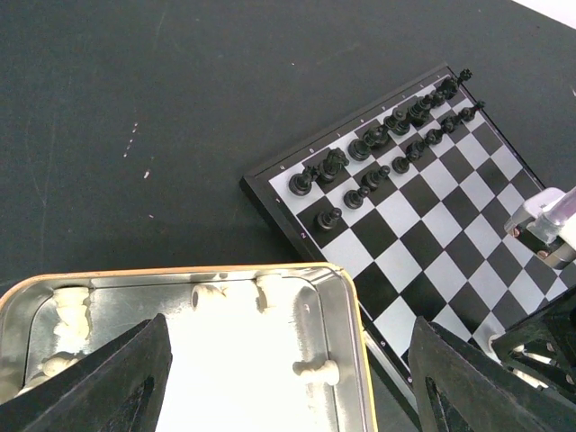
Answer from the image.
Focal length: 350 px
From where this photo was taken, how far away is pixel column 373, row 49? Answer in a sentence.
It's 377 mm away.
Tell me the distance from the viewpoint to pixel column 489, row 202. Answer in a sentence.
I'd say 334 mm.
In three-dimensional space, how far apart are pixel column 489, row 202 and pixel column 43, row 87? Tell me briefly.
Around 384 mm, point to point.
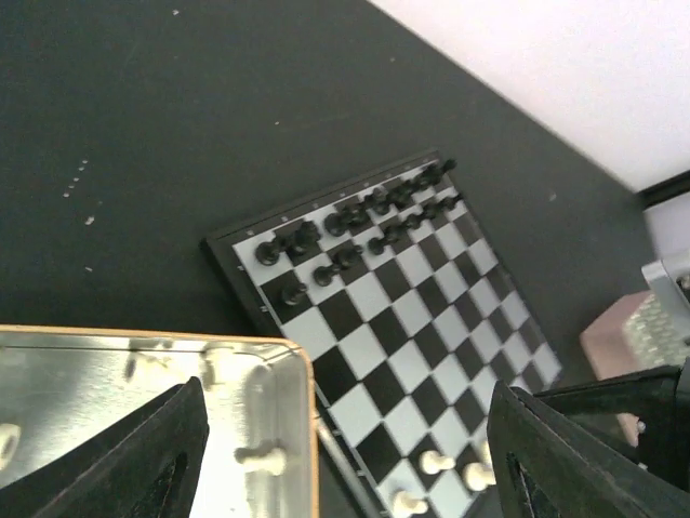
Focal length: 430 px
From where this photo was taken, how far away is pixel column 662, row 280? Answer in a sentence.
It's 190 mm away.
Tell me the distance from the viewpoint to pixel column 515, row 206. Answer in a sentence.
I'd say 537 mm.
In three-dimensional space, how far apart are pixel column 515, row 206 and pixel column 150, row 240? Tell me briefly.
Around 434 mm, point to point.
